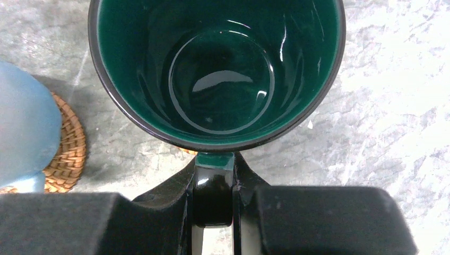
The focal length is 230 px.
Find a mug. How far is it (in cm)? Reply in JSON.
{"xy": [217, 68], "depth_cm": 16.2}
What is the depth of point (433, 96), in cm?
20.1
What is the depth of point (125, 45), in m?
0.10
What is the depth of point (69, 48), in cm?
16.9
